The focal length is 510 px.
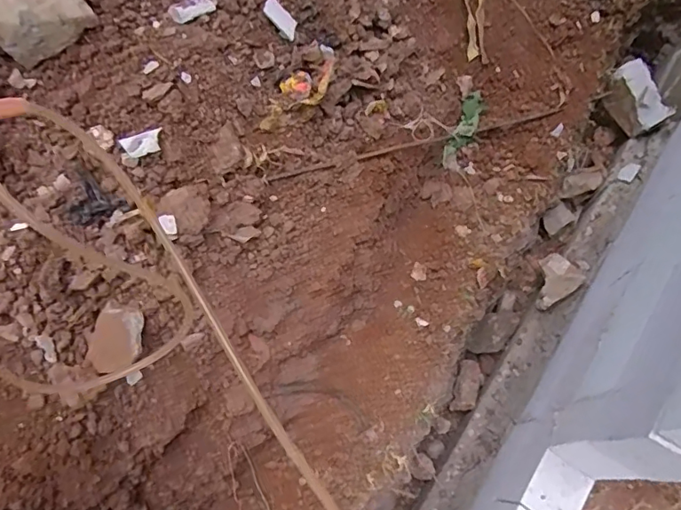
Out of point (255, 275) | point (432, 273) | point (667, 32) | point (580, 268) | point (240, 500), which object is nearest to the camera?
point (255, 275)

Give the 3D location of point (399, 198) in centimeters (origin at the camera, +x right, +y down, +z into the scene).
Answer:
(15.1, -14.6, 132.6)

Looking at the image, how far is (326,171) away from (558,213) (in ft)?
3.46

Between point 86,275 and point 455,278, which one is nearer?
point 86,275

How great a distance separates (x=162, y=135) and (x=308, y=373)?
2.002 feet

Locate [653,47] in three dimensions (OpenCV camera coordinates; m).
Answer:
(1.219, -0.808, 2.011)

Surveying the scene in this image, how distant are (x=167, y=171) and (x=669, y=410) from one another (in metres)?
0.89

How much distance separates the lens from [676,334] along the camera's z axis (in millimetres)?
785

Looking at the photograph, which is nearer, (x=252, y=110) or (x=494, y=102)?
(x=252, y=110)

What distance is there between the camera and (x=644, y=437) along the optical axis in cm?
69.0

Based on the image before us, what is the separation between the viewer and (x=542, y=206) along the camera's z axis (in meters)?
1.54

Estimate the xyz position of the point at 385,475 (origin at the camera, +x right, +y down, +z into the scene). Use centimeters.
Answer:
(10.9, 53.5, 126.3)

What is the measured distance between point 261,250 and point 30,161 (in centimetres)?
45.8

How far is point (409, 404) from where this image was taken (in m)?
1.26

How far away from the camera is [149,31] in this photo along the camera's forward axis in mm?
997

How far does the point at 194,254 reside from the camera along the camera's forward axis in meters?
0.98

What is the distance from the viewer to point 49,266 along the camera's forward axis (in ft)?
2.91

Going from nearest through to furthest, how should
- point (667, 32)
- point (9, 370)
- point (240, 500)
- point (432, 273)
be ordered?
point (9, 370) → point (240, 500) → point (432, 273) → point (667, 32)

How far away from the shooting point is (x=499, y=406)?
4.935ft

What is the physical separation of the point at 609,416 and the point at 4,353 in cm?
100.7

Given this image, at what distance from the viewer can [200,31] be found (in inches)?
39.84

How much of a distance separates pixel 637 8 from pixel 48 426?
2.01 m
